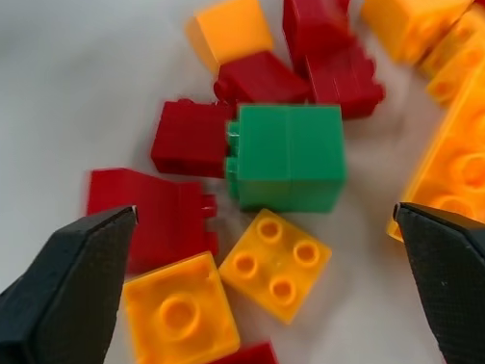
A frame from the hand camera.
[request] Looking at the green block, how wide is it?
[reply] approx. 40 mm
